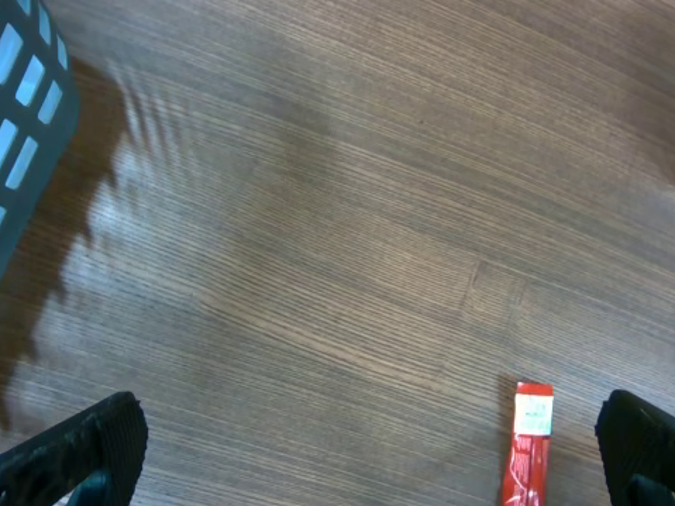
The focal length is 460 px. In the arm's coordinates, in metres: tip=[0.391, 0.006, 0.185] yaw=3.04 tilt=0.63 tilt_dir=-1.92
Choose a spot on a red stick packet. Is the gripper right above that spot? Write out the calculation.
Red stick packet: at (534, 395)
Going straight down, the gripper lands at: (313, 354)
Gap right in the picture ≈ 0.151 m
Gap up in the picture ≈ -0.027 m
Picture right, in the arm's axes = (cos(yaw), sin(yaw)) = (cos(3.04), sin(3.04)) = (-0.995, 0.101)
Picture up, in the arm's axes = (-sin(yaw), cos(yaw)) = (-0.101, -0.995)
Move = gap right × picture right + gap up × picture up = 0.151 × (-0.995, 0.101) + (-0.027) × (-0.101, -0.995) = (-0.148, 0.042) m
Goal = tip + move = (0.391, 0.006) + (-0.148, 0.042) = (0.243, 0.048) m
Distance to move = √((-0.148)² + 0.042²) = 0.154 m
Lined up (within 0.02 m)? 0.154 ≥ 0.02, so no
